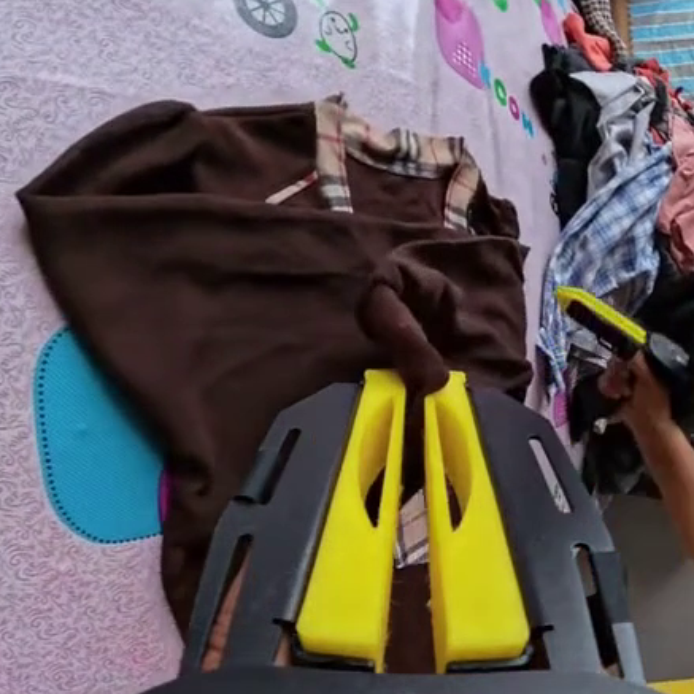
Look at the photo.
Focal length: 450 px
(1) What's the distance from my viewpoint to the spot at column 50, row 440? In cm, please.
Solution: Depth: 20.4 cm.
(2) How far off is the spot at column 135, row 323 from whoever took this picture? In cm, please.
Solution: Estimated at 23.2 cm.
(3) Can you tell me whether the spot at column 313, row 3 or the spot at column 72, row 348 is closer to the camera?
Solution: The spot at column 72, row 348 is nearer.
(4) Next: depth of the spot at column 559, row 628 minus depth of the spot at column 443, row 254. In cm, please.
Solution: -37.4 cm.
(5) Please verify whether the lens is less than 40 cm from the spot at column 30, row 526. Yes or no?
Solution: yes
